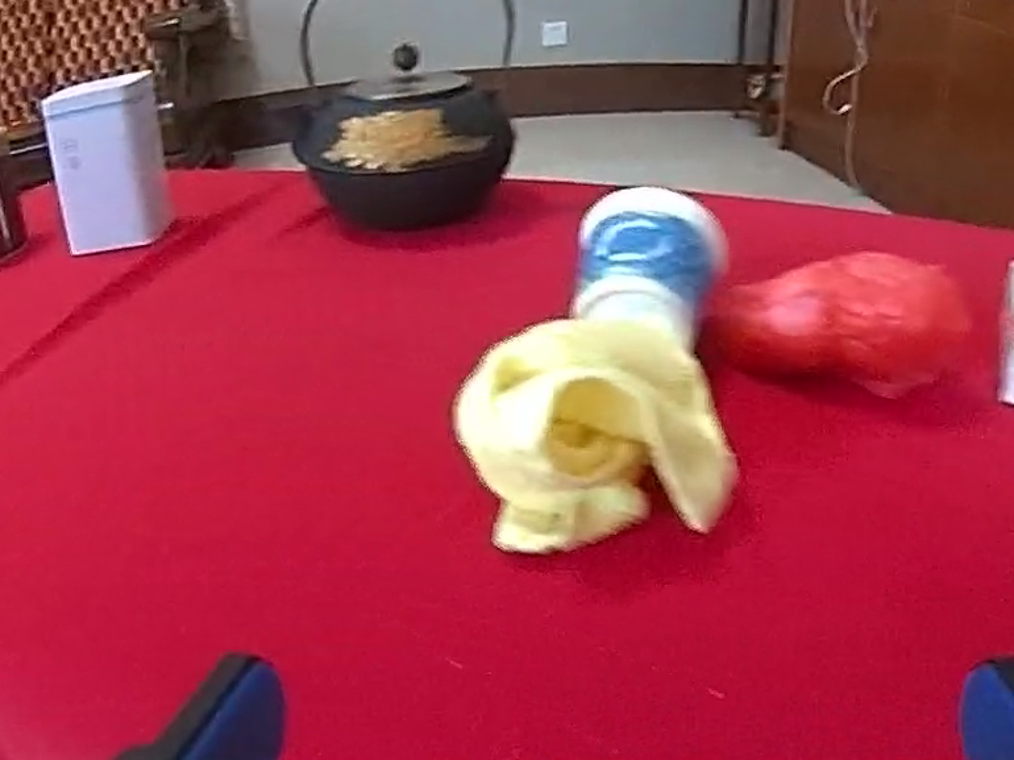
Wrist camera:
Which side of the black iron kettle needs a block so the tipped blue-and-white cup can't slide sideways into it, left or right, from the camera's view?
(A) left
(B) right
Answer:
(B)
To tow the white tin @ (106,165) toward the nearer side edge of the picture, do you pull it left?
(A) no
(B) yes
Answer:
(B)
